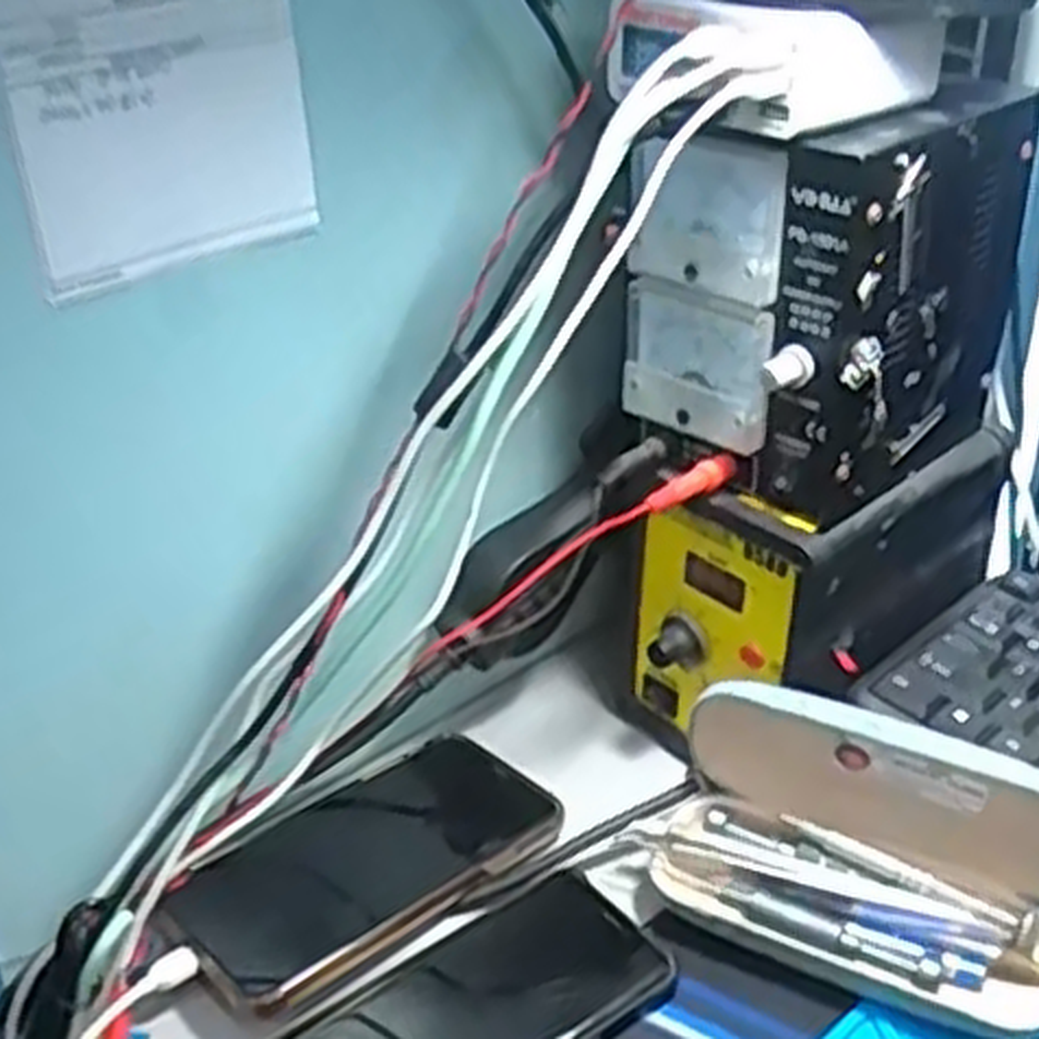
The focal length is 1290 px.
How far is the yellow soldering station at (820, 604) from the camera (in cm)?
59.1
